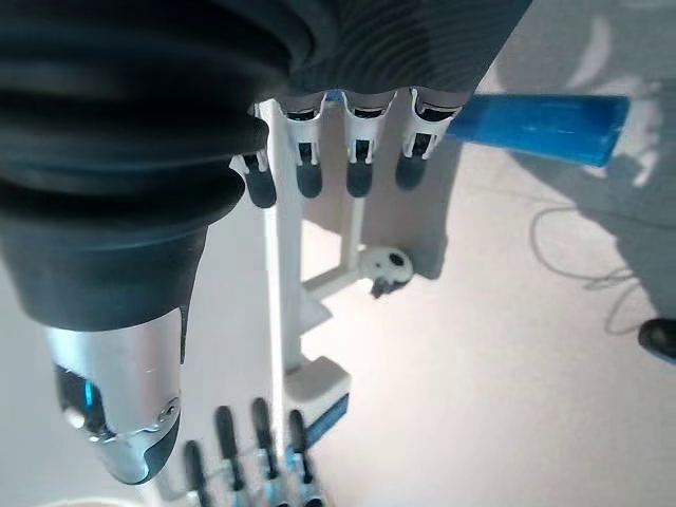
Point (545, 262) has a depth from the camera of 500 mm.
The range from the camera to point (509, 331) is 579 mm.
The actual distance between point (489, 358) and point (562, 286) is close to 197 mm.
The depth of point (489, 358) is 628 mm.
